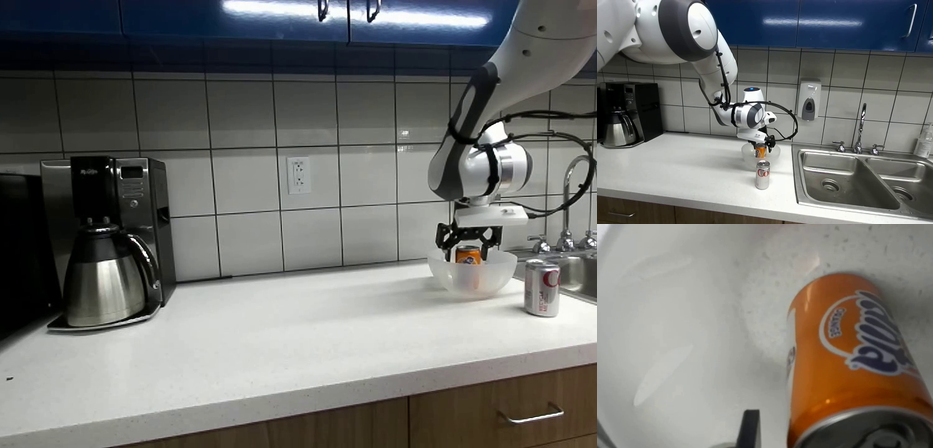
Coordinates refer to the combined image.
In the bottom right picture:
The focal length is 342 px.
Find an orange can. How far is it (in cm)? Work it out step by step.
Position in the image: (850, 347)
Edge pixels: (788, 384), (925, 384)
Apparent size = 925 - 788 = 137 px
Actual size ≈ 5.2 cm
Distance = focal length · actual size / apparent size = 342 · 5.2 / 137 = 13.0 cm
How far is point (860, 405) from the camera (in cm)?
11.2
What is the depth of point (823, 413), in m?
0.115
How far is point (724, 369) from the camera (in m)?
0.213
